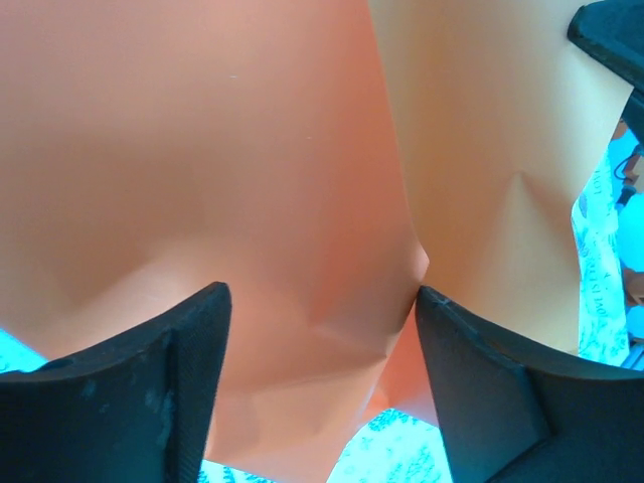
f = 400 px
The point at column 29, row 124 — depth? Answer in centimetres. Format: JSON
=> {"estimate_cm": 16.1}
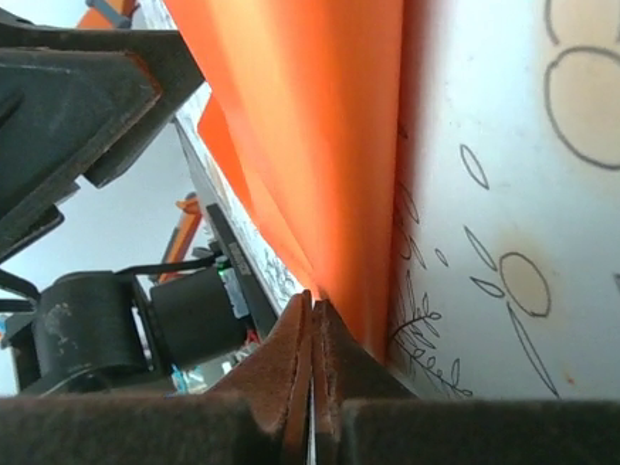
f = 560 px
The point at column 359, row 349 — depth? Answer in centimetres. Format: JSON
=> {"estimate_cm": 10.3}
